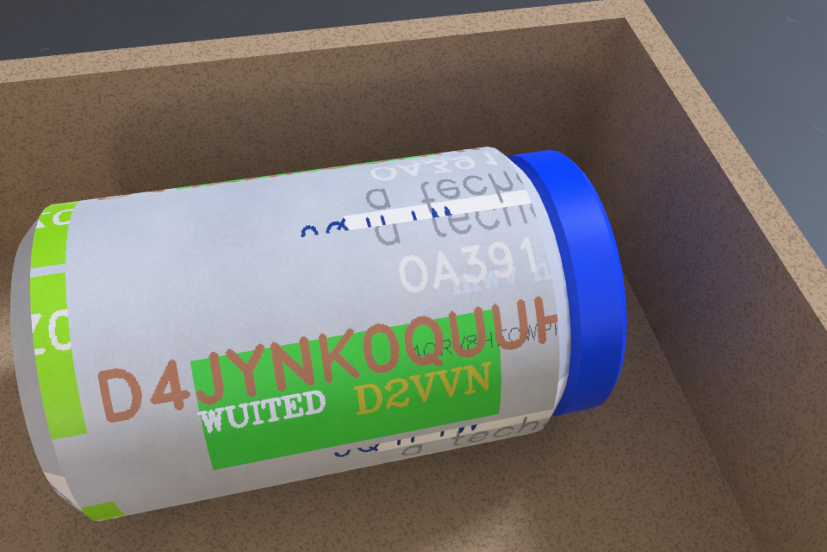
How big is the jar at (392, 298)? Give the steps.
Actual size ≈ 13.9 cm
Opposite edges: (16, 374), (617, 254)
Size in pixels = √((617 − 16)² + (374 − 254)²) = 613 px
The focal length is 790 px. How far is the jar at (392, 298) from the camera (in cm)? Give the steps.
Depth = focal length × actual size / size in pixels = 790 × 13.9 / 613 = 17.9 cm
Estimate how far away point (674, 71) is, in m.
0.239
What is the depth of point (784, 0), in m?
0.397
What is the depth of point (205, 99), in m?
0.241
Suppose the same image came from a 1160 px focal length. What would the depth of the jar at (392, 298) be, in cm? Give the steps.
Depth = focal length × actual size / size in pixels = 1160 × 13.9 / 613 = 26.3 cm
